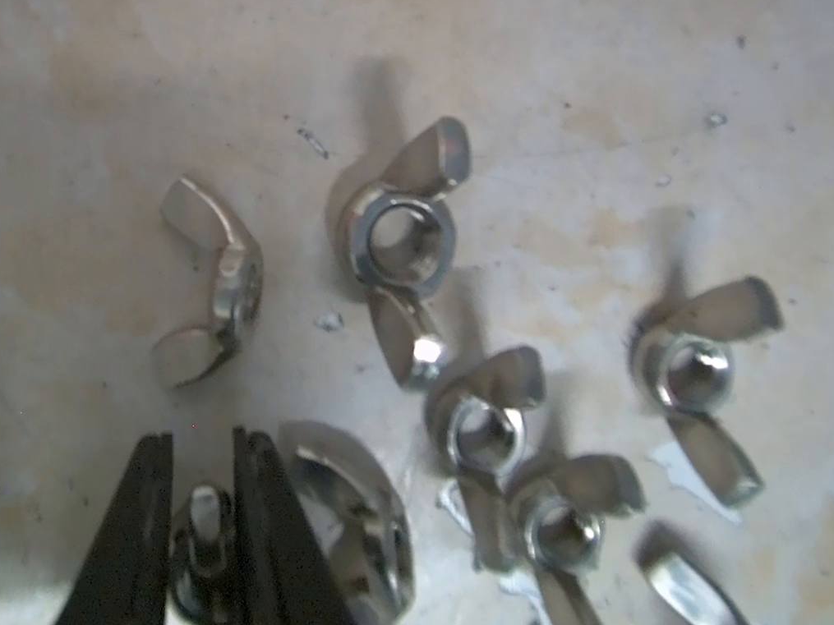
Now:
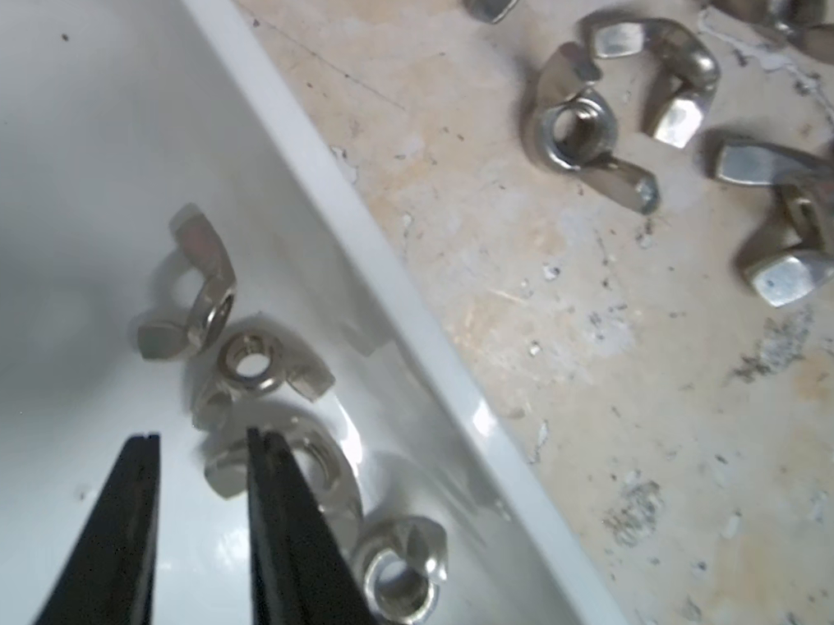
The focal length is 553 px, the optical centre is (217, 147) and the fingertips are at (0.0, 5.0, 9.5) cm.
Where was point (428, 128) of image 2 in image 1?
[48, 471]
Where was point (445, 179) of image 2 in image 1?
[44, 544]
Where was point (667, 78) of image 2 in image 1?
[359, 554]
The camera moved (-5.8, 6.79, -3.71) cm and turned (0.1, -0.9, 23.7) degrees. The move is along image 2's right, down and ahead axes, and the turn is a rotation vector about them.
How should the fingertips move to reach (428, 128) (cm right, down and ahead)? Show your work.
Match in image 1: (48, 471)
Lens distortion: small
With the camera's turn undone = (48, 471) rotated by (-0.1, 0.9, -23.7) degrees = (201, 510)
Shift in y = 510 - 128 = 382 px
Pixels from centre = 510 - 147 = 363 px
Depth = (focal length × move down - pixels from centre × move ahead) / shift = (553 × 6.79 - 363 × (-3.71)) / 382 = (3754.87 - (-1346.73)) / 382 = 5101.6 / 382 = 13.4 cm
Right of the camera = (x - centre x) × depth / focal length = (428 - 217) × 13.4 / 553 = 5.1 cm
Down from the camera = (y - centre y) × depth / focal length = (128 - 147) × 13.4 / 553 = -0.5 cm
Offset = (right, down, depth) - fingertips = (5.1, -0.5, 13.4) - (0.0, 5.0, 9.5) = (5.1, -5.5, 3.9) cm
Would closing now pinch that exact spot? no
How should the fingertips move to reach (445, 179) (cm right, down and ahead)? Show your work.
Match in image 1: (44, 544)
Lens distortion: small
With the camera's turn undone = (44, 544) rotated by (-0.1, 0.9, -23.7) degrees = (227, 579)
Shift in y = 579 - 179 = 400 px
Pixels from centre = 579 - 147 = 432 px
Depth = (focal length × move down - pixels from centre × move ahead) / shift = (553 × 6.79 - 432 × (-3.71)) / 400 = (3754.87 - (-1602.72)) / 400 = 5357.59 / 400 = 13.4 cm
Right of the camera = (x - centre x) × depth / focal length = (445 - 217) × 13.4 / 553 = 5.5 cm
Down from the camera = (y - centre y) × depth / focal length = (179 - 147) × 13.4 / 553 = 0.8 cm
Offset = (right, down, depth) - fingertips = (5.5, 0.8, 13.4) - (0.0, 5.0, 9.5) = (5.5, -4.2, 3.9) cm
Would closing now pinch that exact spot? no
